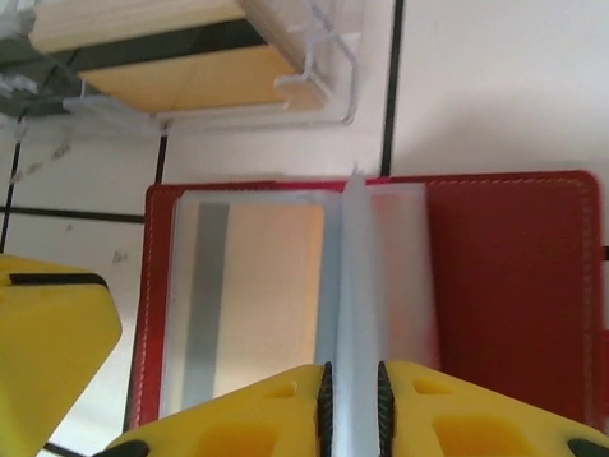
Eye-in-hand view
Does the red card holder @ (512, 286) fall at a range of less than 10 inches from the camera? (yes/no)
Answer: yes
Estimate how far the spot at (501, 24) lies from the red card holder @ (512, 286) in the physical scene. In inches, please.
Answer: 3 inches
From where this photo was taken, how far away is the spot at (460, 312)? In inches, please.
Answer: 6 inches
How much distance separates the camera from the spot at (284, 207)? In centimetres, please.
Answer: 17 centimetres
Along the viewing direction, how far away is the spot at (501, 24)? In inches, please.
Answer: 6 inches
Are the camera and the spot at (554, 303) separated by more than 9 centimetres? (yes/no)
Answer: yes
